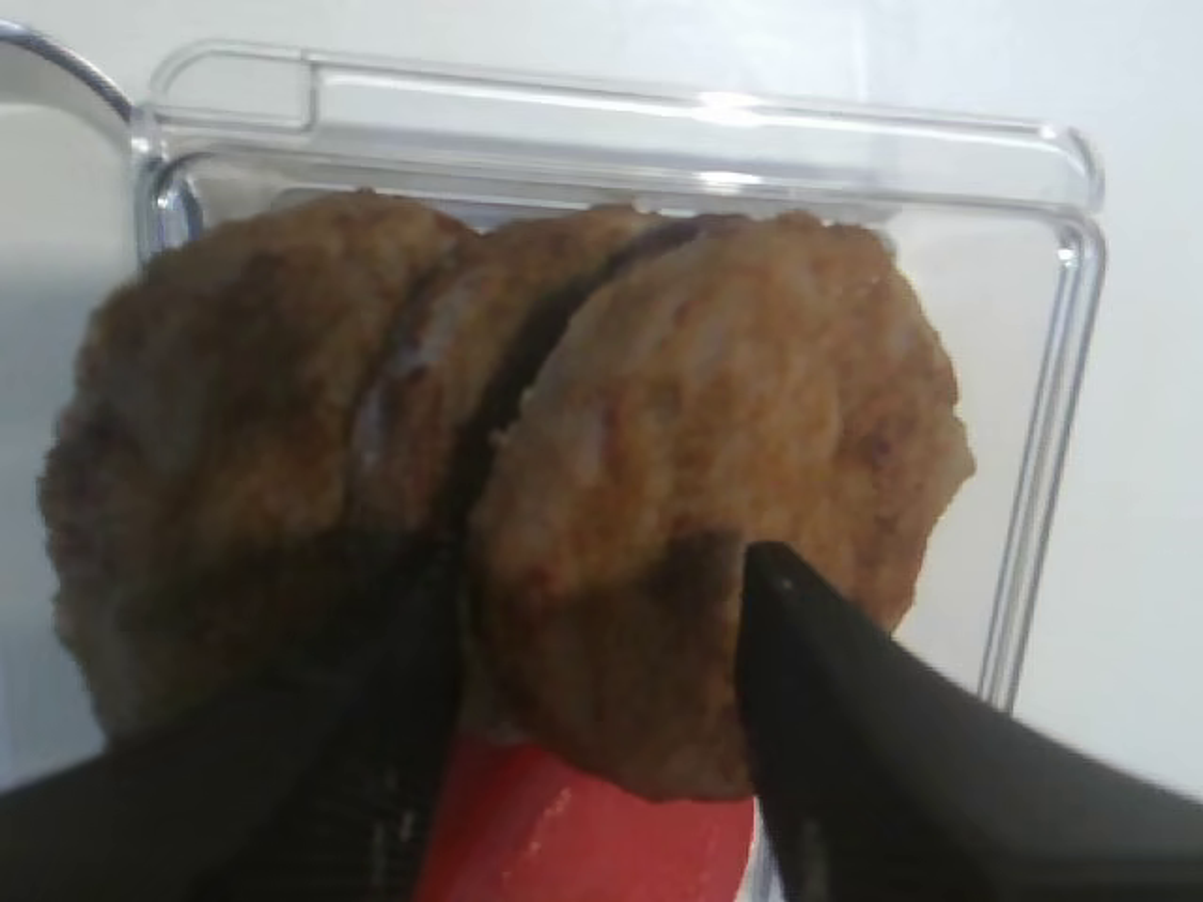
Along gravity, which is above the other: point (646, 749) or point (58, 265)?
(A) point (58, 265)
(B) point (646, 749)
(B)
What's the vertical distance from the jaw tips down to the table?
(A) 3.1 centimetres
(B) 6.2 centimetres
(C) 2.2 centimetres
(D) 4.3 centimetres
(B)
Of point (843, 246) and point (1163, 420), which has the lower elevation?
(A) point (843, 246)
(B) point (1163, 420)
(B)
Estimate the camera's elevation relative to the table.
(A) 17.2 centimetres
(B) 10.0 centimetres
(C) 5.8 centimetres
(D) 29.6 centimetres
(A)
